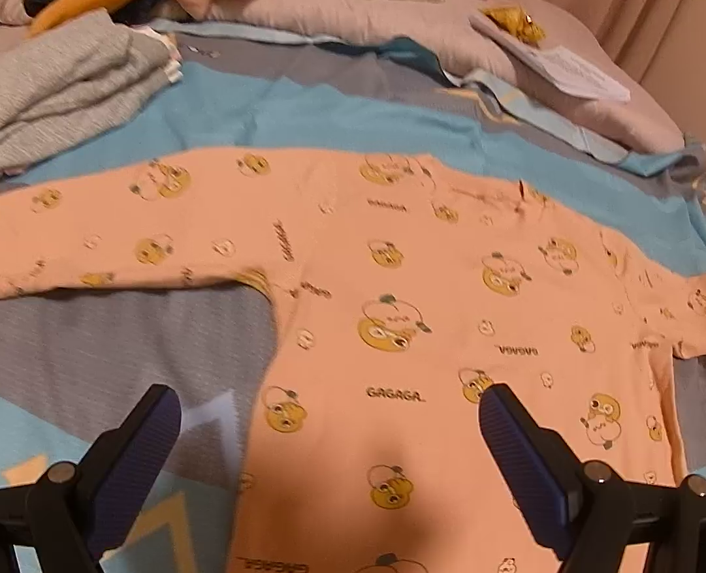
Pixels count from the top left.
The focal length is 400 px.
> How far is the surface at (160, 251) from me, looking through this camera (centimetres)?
The camera is 23.6 cm from the surface at (160, 251).
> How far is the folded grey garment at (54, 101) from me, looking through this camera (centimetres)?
The camera is 26.1 cm from the folded grey garment at (54, 101).
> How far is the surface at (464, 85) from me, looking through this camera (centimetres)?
The camera is 47.4 cm from the surface at (464, 85).
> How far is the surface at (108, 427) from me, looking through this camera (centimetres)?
The camera is 16.8 cm from the surface at (108, 427).
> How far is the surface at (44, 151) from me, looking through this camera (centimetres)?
The camera is 26.0 cm from the surface at (44, 151).
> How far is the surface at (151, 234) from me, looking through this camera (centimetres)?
The camera is 24.3 cm from the surface at (151, 234).
